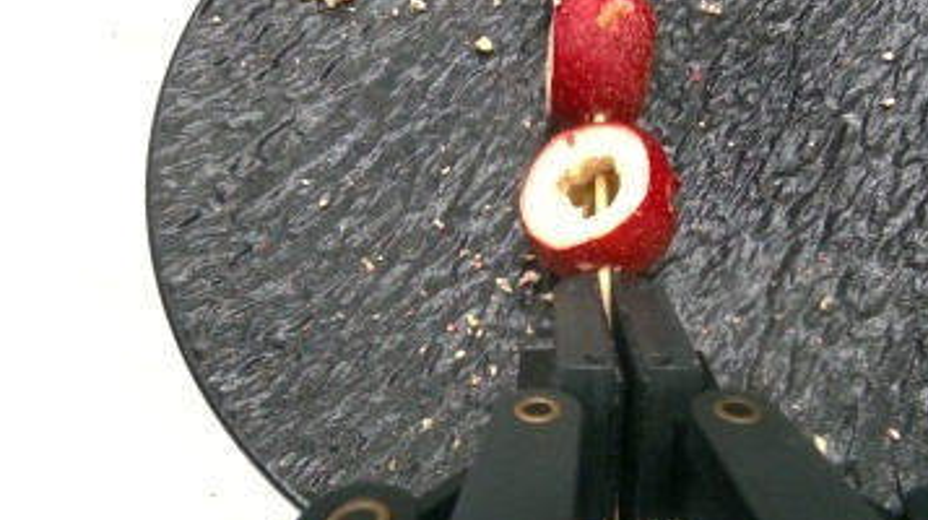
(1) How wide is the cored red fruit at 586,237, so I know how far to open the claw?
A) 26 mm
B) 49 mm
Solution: A
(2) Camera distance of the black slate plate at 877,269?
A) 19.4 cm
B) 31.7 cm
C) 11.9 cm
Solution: C
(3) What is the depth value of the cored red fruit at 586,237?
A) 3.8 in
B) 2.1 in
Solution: A
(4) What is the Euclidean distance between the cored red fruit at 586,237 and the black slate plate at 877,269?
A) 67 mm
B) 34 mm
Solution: A
